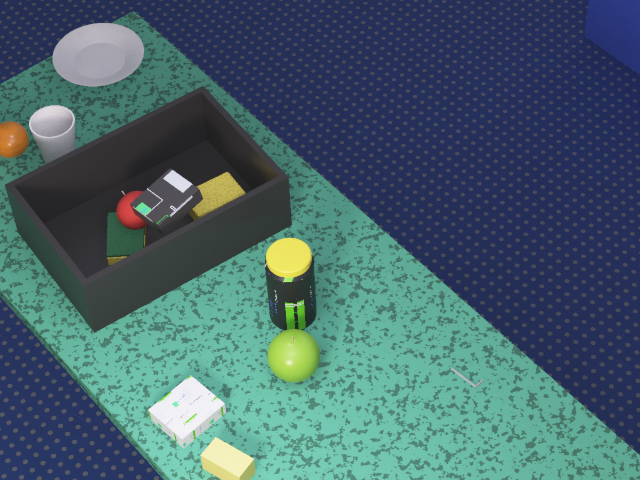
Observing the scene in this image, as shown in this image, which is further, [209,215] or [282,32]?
[282,32]

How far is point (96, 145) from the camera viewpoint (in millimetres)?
2655

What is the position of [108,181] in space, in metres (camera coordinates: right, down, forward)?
(-0.360, -0.099, 2.730)

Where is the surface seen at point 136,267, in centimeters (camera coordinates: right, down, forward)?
(-28.7, 4.3, 251.0)

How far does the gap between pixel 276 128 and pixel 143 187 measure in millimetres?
1175

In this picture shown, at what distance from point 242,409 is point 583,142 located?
1.642 m

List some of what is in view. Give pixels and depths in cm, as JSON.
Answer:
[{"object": "box", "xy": [187, 411], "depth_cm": 242.0}, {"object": "jar", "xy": [290, 284], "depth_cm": 244.4}]

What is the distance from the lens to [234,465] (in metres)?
2.344

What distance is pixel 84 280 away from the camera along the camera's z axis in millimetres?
2469

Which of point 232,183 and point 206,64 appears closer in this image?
point 232,183

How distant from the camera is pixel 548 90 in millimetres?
3944

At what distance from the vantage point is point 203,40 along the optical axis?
13.446 ft

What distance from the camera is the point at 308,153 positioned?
3.834m

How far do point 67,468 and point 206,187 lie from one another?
882 millimetres

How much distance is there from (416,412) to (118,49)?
962 mm

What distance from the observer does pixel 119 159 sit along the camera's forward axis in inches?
106.72

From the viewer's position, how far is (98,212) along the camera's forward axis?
271.3cm

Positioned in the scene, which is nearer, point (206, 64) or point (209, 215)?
point (209, 215)
